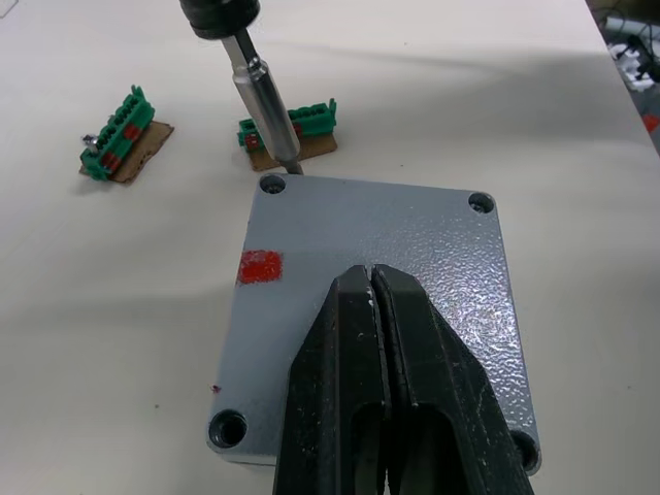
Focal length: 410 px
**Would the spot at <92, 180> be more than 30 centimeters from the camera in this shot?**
Nope

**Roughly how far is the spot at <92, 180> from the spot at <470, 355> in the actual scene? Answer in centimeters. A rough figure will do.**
20 centimeters

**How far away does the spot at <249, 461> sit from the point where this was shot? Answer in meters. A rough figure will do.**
0.08 meters

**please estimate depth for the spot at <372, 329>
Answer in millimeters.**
72 millimeters

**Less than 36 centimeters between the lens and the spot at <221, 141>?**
Yep

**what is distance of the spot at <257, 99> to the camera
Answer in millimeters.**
115 millimeters

